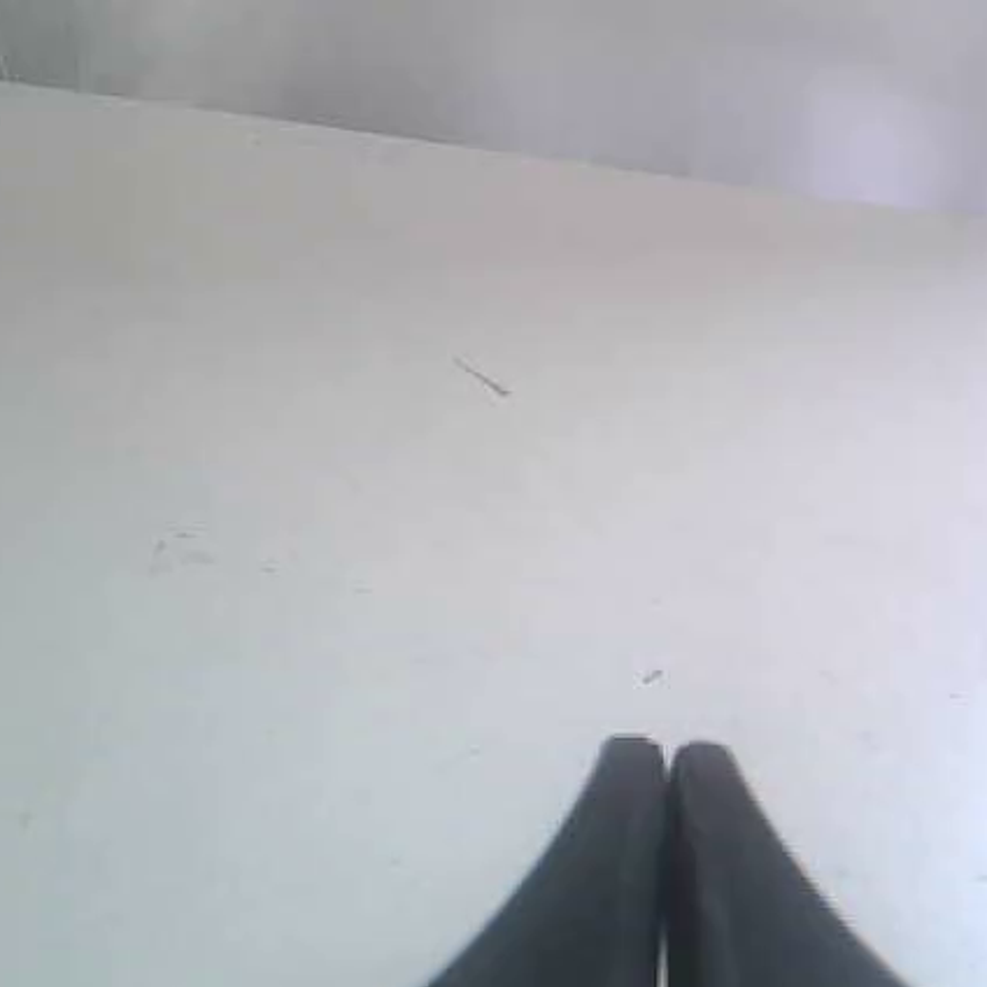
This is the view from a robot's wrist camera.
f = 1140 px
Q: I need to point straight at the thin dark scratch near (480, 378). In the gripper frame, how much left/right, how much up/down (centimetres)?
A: 7.1 centimetres to the left and 4.3 centimetres down
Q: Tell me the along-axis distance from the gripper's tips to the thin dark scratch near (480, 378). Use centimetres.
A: 35.2 centimetres
